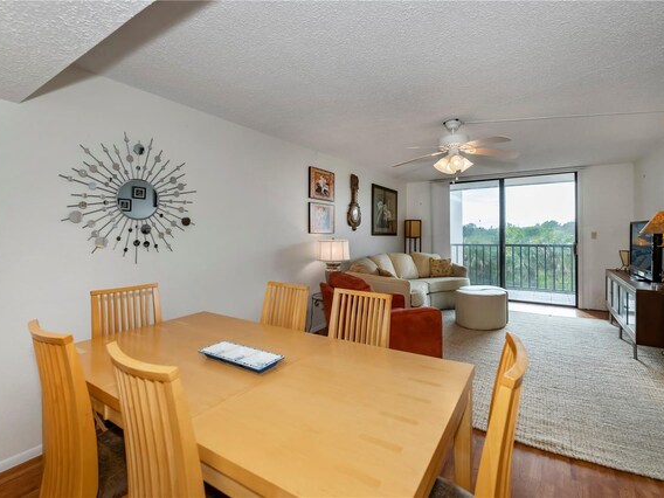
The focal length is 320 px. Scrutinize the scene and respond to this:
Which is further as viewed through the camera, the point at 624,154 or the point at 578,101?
the point at 624,154

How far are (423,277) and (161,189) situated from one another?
168 inches

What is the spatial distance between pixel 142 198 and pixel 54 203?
517 mm

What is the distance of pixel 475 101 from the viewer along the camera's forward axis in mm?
2512

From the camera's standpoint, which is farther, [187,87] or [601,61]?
[187,87]

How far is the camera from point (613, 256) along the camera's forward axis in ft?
16.6

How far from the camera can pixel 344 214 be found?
15.6 feet

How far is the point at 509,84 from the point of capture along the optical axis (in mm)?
2240

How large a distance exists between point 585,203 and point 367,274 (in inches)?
155

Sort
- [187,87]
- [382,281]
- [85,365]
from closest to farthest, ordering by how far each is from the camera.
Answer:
1. [85,365]
2. [187,87]
3. [382,281]

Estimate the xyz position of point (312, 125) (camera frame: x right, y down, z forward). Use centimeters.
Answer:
(-18, -121, 317)

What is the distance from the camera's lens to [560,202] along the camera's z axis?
5494 mm

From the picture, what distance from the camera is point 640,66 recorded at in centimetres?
199

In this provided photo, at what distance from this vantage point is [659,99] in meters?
2.51

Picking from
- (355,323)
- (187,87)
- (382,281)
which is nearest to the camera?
(355,323)

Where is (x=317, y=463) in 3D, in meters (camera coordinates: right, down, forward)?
(-0.03, 0.52, 0.79)

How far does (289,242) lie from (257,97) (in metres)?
1.67

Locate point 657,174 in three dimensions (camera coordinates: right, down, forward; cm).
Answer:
(404, -92, 392)

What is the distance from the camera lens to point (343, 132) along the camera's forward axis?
339 cm

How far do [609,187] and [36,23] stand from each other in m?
6.69

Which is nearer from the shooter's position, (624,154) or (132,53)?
(132,53)

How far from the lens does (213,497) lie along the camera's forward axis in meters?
1.05

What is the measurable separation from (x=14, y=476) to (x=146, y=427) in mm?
1767
